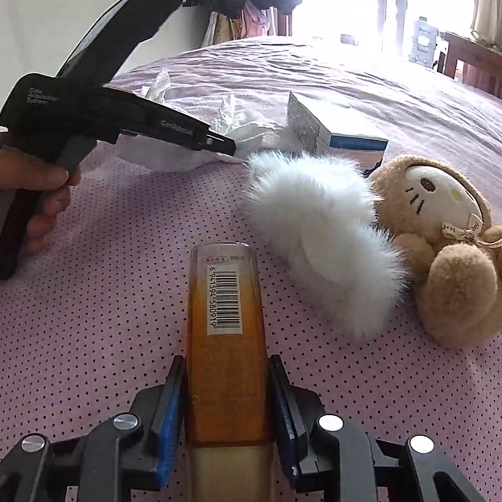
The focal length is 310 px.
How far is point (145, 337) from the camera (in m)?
0.145
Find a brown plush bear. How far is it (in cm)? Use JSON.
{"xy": [473, 270], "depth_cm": 9.2}
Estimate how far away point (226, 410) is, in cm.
9.4
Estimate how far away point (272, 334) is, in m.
0.142
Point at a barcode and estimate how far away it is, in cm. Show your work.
Pixel: (223, 279)
Edge pixels: (208, 299), (239, 299)
Size in the image = 239 - 208 = 31 px
Real size ≈ 1.2 cm
Depth = focal length * real size / size in the image = 310 * 1.2 / 31 = 12.0 cm
